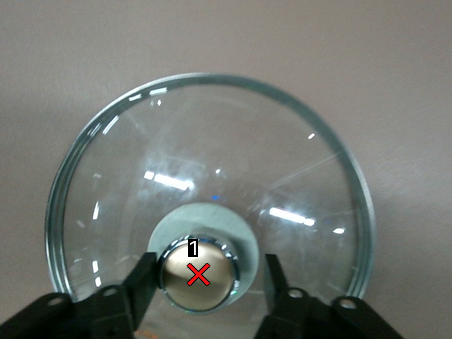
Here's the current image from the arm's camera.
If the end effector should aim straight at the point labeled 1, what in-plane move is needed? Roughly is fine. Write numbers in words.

one centimetre to the left and one centimetre up

